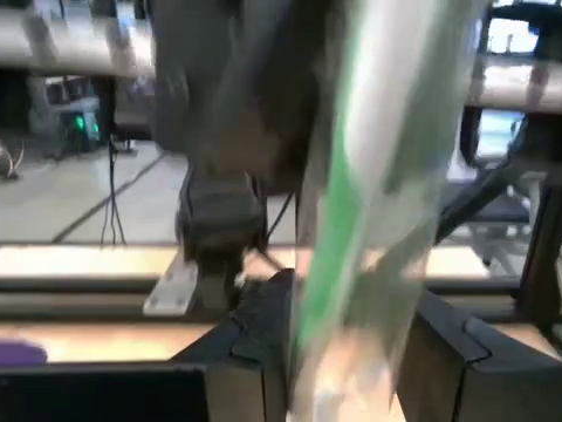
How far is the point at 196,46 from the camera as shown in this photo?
0.300 feet

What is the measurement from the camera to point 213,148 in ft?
0.278

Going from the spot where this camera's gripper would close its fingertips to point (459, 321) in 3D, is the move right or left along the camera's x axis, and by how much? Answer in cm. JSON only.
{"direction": "right", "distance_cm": 1.9}

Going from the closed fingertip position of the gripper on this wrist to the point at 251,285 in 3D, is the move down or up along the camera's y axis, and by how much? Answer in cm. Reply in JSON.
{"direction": "down", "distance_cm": 6.9}

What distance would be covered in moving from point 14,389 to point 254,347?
0.112 feet

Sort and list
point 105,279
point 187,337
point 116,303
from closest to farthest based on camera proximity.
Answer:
1. point 187,337
2. point 116,303
3. point 105,279

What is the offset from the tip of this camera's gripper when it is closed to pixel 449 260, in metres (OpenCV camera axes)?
(0.225, 0.051, 0.419)

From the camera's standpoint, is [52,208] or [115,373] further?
[52,208]

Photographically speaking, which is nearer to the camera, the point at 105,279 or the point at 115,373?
the point at 115,373

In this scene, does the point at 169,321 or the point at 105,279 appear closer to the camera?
the point at 169,321

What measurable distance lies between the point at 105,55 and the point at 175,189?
3336 mm

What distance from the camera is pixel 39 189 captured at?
3440 millimetres

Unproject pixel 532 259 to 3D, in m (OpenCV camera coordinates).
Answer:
(0.263, 0.051, 0.381)

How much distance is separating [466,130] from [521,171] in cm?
2.4

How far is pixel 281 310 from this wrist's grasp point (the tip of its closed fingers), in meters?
0.034

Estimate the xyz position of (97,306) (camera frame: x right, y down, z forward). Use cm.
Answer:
(-21.1, 11.1, 44.5)

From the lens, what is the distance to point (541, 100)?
11.8 centimetres

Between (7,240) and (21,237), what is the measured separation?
0.079 meters

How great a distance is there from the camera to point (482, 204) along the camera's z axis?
0.351 m

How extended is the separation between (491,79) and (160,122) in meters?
0.099

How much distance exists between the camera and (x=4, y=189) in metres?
3.462

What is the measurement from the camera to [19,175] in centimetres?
385.1

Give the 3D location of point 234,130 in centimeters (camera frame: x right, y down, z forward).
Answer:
(-0.9, -1.6, 7.7)

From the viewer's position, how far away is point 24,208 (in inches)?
120.56

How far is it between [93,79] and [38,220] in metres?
3.232

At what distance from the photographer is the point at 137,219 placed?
9.086 feet

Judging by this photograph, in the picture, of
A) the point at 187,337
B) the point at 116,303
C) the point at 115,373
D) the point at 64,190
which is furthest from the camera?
the point at 64,190
